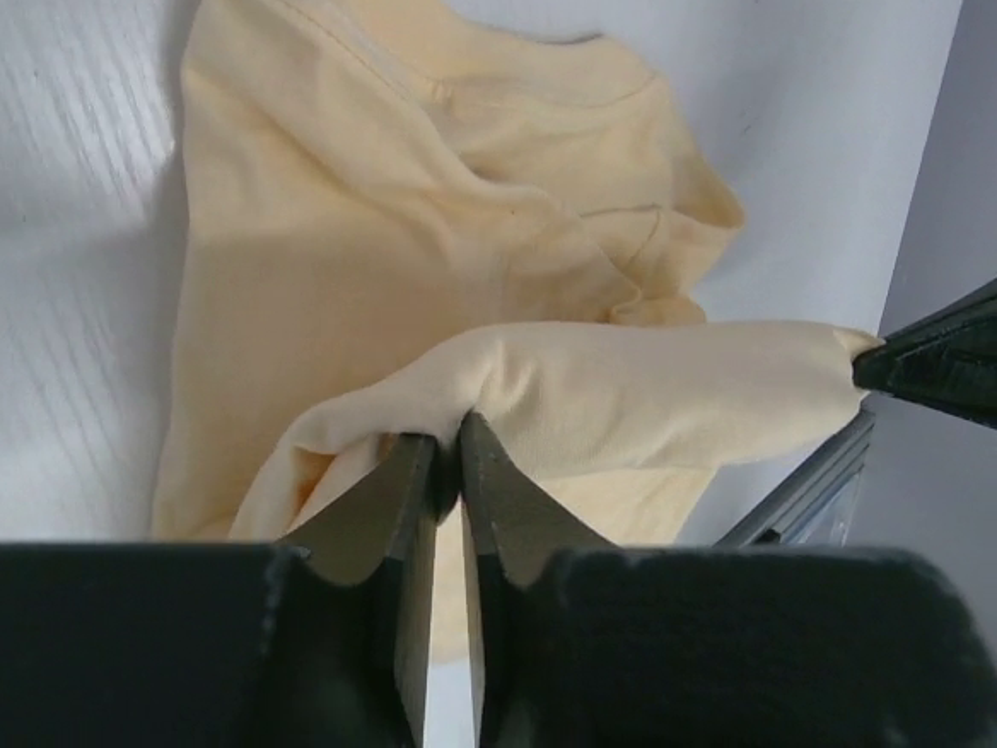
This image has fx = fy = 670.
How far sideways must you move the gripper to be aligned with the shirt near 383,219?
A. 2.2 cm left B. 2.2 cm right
A
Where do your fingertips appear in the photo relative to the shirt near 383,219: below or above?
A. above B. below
B
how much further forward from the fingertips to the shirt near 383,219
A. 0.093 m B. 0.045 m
A
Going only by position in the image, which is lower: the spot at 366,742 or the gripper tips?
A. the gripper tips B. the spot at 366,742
B
